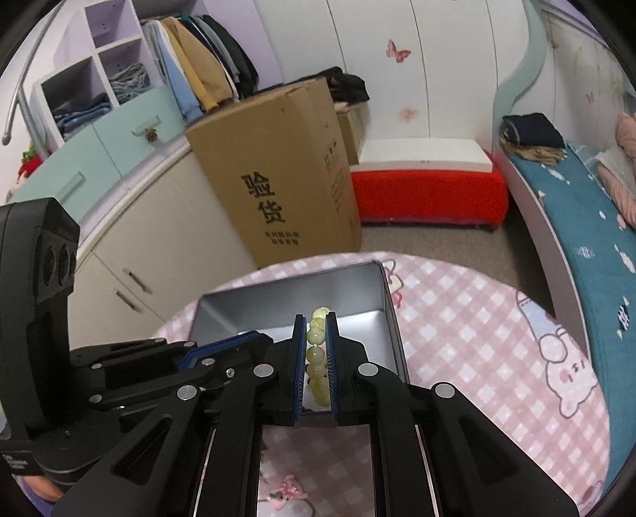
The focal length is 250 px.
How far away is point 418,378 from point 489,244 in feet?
3.90

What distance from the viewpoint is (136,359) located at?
4.05 inches

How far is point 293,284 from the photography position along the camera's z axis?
175mm

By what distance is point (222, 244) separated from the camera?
0.97 metres

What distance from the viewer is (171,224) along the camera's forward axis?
724mm

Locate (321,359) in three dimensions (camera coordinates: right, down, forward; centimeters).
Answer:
(0.4, 4.7, 11.6)

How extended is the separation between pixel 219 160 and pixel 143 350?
0.78 m

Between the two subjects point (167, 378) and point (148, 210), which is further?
point (148, 210)

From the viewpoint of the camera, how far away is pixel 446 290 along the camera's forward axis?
0.20m

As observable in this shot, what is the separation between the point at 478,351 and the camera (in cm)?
15.5

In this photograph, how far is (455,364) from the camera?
0.510 feet

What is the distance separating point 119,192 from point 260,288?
0.79m

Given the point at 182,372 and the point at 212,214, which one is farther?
the point at 212,214

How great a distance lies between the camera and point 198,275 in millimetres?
854

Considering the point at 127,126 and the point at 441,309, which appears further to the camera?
the point at 127,126

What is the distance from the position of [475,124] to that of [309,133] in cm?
100.0

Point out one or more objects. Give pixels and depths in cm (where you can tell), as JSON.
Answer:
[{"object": "red bench", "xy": [425, 191], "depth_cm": 99.9}, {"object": "bed", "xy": [588, 223]}, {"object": "yellow-green bead bracelet", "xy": [317, 334]}, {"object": "tin", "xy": [278, 310], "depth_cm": 20.0}, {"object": "tall cardboard box", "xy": [278, 175], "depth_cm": 74.0}]

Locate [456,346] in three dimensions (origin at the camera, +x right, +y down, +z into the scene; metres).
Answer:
(0.113, 0.065, 0.165)
